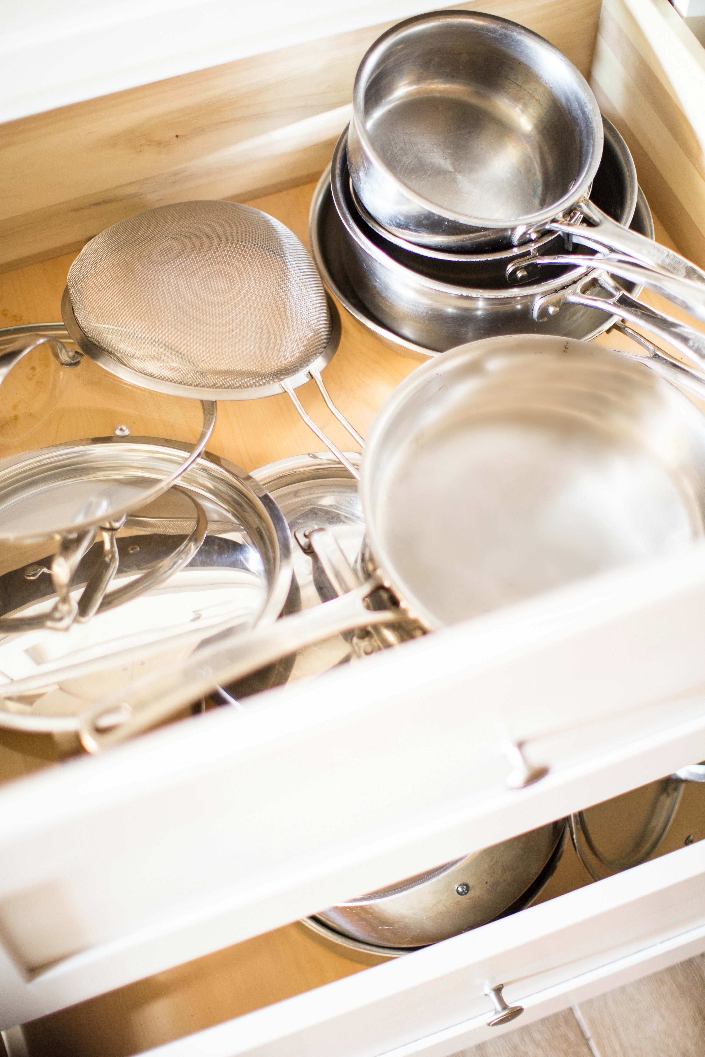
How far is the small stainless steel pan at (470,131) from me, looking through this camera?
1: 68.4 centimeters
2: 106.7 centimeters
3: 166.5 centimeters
1: 68.4 centimeters
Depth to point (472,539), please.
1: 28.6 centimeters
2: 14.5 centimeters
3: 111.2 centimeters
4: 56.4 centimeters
4: 56.4 centimeters
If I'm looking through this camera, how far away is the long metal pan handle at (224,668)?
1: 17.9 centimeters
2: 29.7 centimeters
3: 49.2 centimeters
3: 49.2 centimeters
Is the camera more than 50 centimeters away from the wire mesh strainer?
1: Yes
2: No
1: Yes
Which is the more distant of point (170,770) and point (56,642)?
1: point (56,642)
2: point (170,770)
1: point (56,642)
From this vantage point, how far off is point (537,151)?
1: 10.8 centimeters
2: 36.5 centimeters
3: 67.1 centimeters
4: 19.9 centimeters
3: 67.1 centimeters
